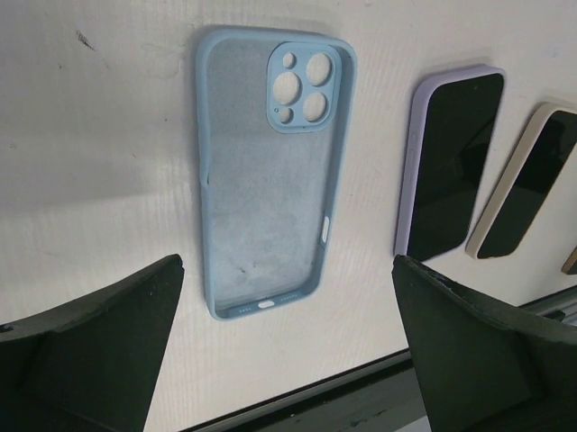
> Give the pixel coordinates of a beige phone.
(527, 184)
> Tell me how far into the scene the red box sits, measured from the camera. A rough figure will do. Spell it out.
No red box visible.
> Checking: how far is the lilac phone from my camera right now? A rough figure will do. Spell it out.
Twenty-five centimetres.
